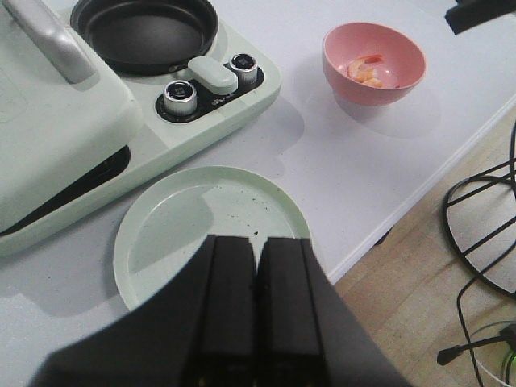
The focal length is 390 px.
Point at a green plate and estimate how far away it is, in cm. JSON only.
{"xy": [196, 203], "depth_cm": 41.4}
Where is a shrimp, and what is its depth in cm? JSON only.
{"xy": [363, 72], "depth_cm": 55.3}
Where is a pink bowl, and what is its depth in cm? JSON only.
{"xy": [350, 42], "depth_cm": 55.5}
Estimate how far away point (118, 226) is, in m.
0.395
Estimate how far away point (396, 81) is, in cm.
54.7
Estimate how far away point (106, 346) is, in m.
0.066
